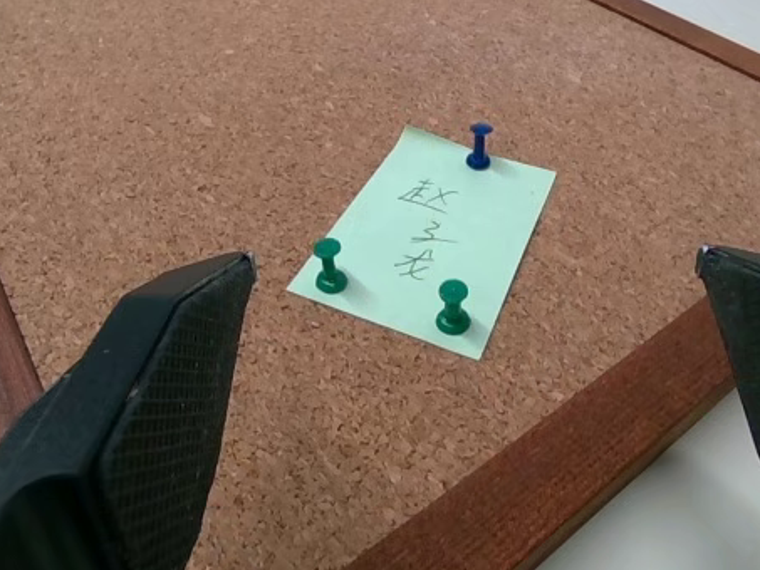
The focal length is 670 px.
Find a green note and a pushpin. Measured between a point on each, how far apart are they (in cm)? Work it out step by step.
Green note: at (430, 220), depth: about 18.6 cm
Pushpin: at (452, 321), depth: about 15.7 cm
Gap in the image plane: about 2.4 cm
Depth gap = 18.6 - 15.7 = 2.9 cm
Total distance = sqrt(gap in the image plane^2 + depth gap^2) = sqrt(2.4^2 + 2.9^2) = 3.8 cm
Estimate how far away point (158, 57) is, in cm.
24.5
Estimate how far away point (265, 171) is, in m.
0.198
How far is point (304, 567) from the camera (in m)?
0.117
